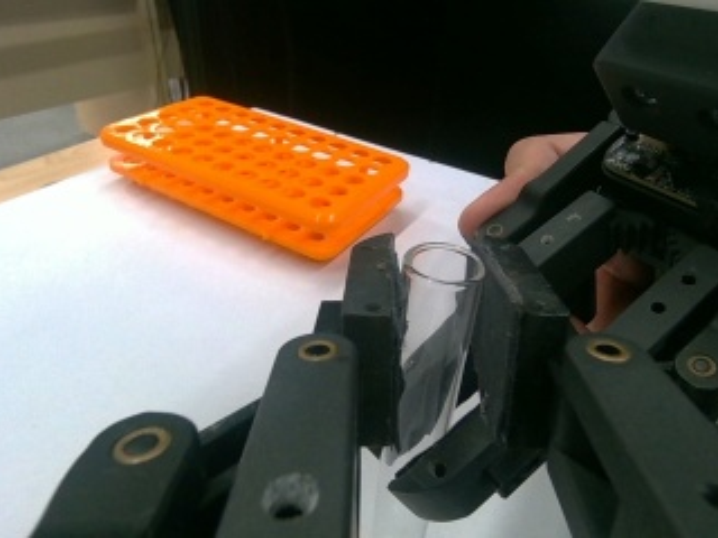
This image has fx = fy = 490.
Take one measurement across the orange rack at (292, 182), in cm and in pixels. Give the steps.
Physical size: about 24.8 cm
Edges: (111, 125), (383, 216)
Apparent size = sqrt((383 - 111)^2 + (216 - 125)^2) = 287 px
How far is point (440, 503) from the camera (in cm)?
9.5
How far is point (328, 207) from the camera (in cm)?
33.8
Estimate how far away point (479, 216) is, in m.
0.154
